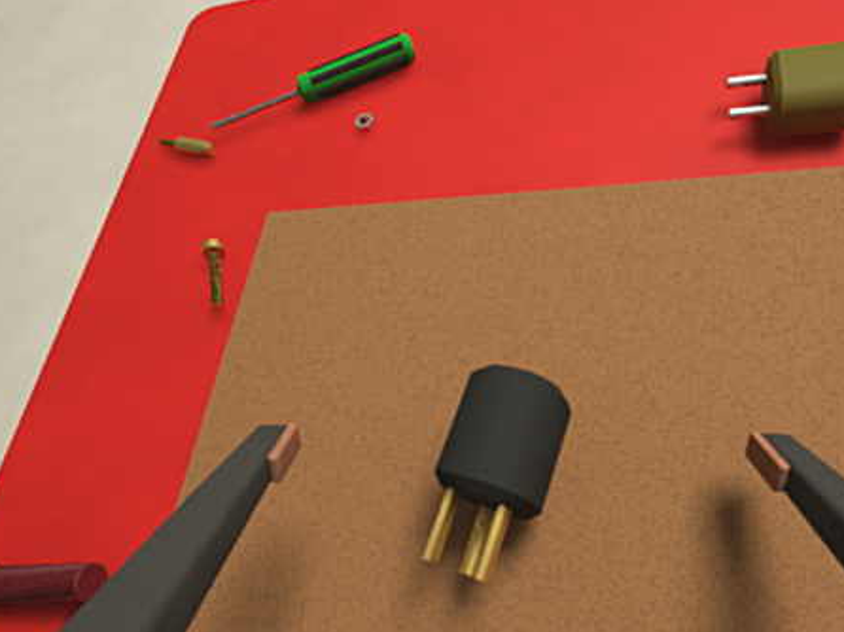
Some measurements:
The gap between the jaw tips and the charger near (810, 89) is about 20.9 centimetres.
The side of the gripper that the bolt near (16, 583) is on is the left.
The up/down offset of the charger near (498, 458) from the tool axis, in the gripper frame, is 0.2 centimetres down.
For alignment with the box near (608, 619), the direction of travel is right.
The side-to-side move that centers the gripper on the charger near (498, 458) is 0.5 centimetres to the left.
